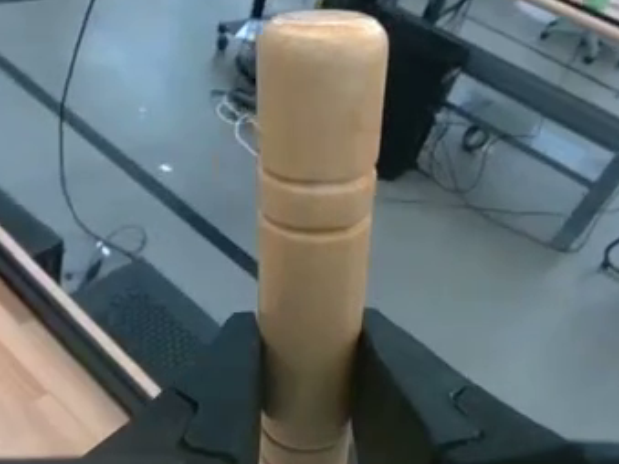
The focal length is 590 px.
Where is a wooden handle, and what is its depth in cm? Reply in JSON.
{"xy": [318, 46], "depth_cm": 7.0}
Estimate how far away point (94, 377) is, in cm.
53.6
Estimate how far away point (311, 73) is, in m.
0.07
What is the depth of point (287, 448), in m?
0.10
